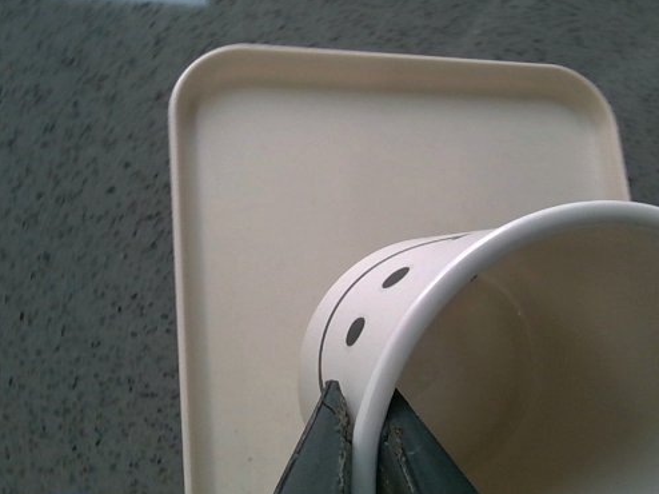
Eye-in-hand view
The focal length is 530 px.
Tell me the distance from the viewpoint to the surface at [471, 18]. Along the camera's viewing axis, the surface at [471, 18] is 0.295 m out.
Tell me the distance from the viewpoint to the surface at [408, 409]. Along the camera's viewing axis, the surface at [408, 409] is 0.087 m out.
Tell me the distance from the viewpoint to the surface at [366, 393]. Along the camera's viewing axis, the surface at [366, 393] is 0.081 m out.
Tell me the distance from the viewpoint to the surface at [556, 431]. Along the camera's viewing axis, the surface at [556, 431] is 0.155 m out.
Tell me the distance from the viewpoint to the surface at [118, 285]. Along the camera's viewing axis, the surface at [118, 285] is 0.213 m out.
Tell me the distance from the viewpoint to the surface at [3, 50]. Along the camera's viewing axis, the surface at [3, 50] is 0.221 m out.
